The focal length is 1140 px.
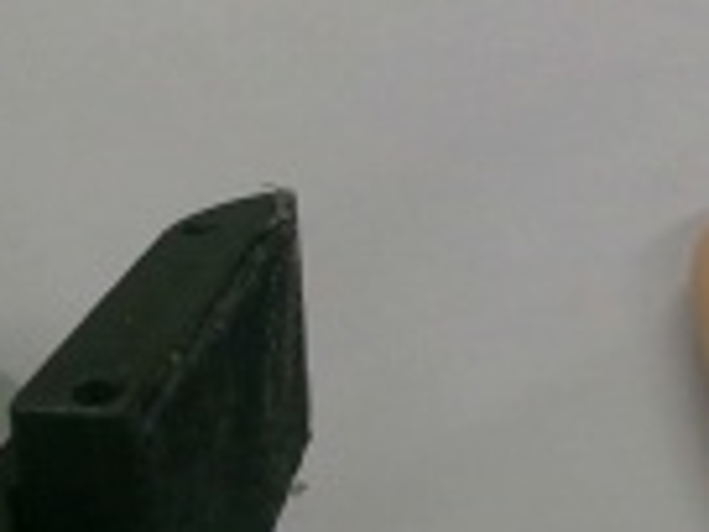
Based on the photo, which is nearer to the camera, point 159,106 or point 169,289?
point 169,289

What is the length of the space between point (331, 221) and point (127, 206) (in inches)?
1.76

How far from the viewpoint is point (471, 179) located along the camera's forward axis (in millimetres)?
254

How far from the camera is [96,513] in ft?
0.232

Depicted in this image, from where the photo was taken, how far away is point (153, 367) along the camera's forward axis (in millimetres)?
73

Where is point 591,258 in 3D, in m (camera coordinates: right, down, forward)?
(0.051, -0.002, 0.238)

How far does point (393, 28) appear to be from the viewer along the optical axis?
0.942ft

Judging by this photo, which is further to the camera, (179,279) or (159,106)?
(159,106)

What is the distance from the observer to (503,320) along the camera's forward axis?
0.756 feet

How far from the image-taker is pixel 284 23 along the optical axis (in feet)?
0.954

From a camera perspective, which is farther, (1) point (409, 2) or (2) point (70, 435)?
(1) point (409, 2)

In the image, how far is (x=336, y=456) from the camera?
0.709 ft

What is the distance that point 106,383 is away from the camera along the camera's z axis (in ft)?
0.238

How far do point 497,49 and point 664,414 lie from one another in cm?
10.8

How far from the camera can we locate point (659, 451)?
0.687ft

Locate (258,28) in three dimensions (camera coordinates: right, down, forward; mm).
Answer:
(-23, -60, 291)

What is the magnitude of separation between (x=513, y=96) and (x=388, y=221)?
0.048 metres

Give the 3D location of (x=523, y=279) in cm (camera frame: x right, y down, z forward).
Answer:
(3.6, 0.3, 23.7)

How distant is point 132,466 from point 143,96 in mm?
219

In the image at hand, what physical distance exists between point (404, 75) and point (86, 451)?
21.6 cm

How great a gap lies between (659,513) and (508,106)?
10.7cm
